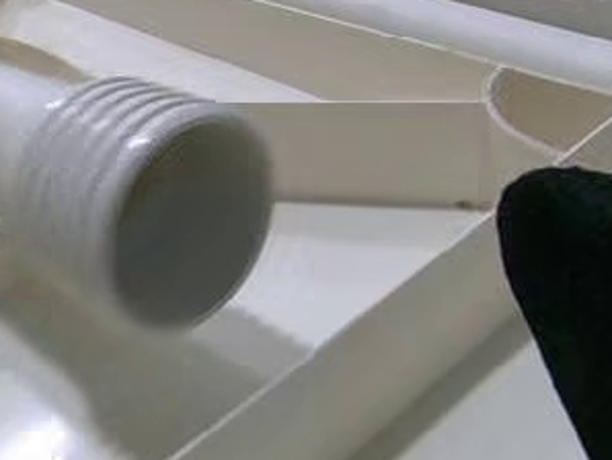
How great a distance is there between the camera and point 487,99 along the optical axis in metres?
0.187

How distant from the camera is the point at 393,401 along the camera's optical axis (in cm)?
14.5

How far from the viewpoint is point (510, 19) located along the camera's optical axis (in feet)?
0.761

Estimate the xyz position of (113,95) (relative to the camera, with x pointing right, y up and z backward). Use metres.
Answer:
(-0.034, 0.024, -0.144)

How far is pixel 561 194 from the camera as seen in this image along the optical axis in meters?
0.093

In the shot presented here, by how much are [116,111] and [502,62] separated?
12.0 cm

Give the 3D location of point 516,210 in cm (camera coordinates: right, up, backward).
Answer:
(2.4, 0.2, -10.2)

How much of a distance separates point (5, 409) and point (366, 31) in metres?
0.149

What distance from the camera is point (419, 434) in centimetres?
14.4

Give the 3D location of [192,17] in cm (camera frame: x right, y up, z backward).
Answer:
(-4.3, 8.0, -30.8)

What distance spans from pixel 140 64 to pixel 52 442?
17.4cm

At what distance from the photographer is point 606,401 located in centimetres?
8.7

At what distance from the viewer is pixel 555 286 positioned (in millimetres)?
94

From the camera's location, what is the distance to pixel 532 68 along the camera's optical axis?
0.218 m

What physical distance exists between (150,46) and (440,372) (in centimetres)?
21.2

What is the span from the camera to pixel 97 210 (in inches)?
5.18
